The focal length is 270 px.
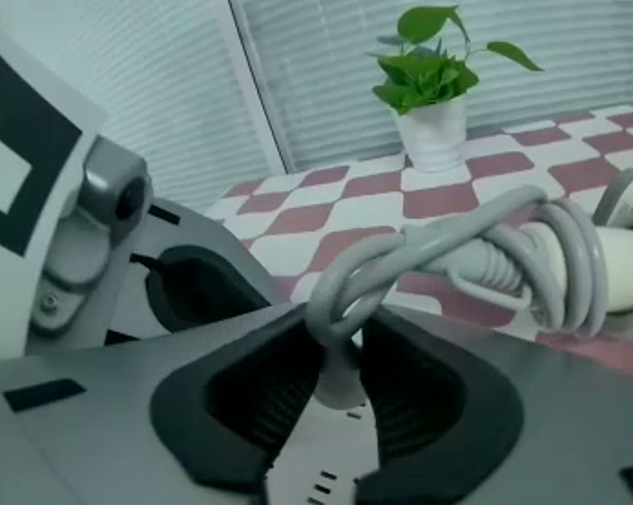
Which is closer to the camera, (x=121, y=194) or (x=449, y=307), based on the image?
(x=121, y=194)

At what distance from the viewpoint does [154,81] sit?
0.525 meters

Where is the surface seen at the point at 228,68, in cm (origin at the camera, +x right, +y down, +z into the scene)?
(-19.2, -36.3, 47.0)

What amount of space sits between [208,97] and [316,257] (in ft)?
1.556

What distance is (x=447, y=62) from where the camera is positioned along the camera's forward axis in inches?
9.31

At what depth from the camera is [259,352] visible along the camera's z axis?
0.080 metres

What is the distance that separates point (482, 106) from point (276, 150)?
0.426m

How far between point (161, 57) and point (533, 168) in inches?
29.34

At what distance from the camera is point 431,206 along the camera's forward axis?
287mm

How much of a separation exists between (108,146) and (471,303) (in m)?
0.224

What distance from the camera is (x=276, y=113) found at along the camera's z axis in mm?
522

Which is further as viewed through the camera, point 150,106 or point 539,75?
point 150,106

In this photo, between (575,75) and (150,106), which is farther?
(150,106)

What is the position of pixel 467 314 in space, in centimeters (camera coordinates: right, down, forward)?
(10.2, 4.7, 17.9)

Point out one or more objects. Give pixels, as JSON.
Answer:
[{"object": "hair dryer plug", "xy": [332, 380]}]

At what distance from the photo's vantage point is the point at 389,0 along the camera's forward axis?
325mm

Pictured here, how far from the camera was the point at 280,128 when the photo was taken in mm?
541

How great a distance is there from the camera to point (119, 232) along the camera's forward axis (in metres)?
0.099
